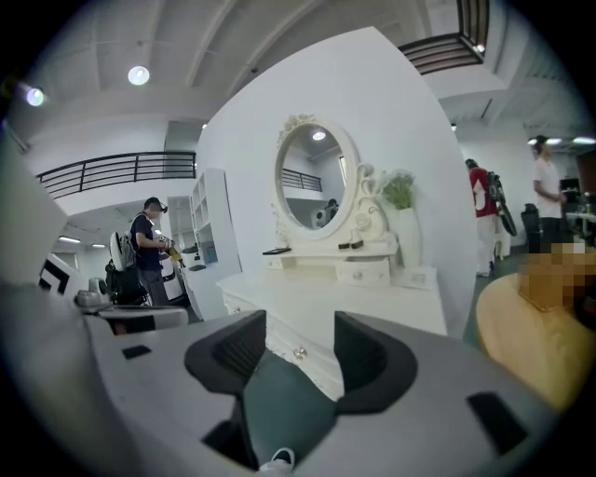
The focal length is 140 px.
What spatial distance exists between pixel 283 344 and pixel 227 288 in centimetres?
38.5

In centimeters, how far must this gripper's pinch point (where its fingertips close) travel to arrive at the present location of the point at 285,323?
24.7

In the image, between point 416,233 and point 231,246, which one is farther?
point 231,246

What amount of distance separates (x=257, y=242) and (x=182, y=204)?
9.610ft

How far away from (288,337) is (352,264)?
0.29 m

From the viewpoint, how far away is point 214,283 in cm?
136.6

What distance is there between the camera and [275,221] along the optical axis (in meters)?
0.94

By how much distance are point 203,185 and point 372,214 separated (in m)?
1.81

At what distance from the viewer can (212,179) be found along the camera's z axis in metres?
1.38

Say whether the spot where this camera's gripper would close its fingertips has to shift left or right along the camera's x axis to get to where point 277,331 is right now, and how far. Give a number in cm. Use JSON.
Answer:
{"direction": "left", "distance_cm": 5.9}

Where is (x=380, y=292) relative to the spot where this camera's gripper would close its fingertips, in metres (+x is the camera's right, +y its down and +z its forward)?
(0.221, 0.085, 0.223)

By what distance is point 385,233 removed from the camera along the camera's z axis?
48.9 cm

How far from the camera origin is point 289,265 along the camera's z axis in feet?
2.64

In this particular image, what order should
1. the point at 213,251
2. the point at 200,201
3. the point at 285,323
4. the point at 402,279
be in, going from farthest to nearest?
1. the point at 213,251
2. the point at 200,201
3. the point at 402,279
4. the point at 285,323

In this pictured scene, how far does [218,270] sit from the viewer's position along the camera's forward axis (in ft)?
4.61

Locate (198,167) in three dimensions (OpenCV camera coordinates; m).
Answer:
(-2.230, -1.612, 2.532)

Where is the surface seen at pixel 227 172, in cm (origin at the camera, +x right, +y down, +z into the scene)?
(-81.0, -75.8, 140.5)

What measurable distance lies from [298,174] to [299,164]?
5.8 centimetres

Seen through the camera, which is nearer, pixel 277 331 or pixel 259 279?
pixel 277 331

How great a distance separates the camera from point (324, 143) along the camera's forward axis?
1.993 feet

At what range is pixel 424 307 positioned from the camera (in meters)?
0.21

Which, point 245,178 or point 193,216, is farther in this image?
point 193,216

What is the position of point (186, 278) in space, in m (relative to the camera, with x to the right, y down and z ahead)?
(-1.280, 0.436, 1.323)

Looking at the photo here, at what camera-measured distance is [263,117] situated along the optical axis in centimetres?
84.8

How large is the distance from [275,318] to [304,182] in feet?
2.16

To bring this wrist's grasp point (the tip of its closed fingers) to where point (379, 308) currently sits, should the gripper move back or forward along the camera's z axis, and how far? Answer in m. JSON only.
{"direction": "forward", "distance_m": 0.159}

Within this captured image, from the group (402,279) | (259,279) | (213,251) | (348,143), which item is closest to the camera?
(402,279)
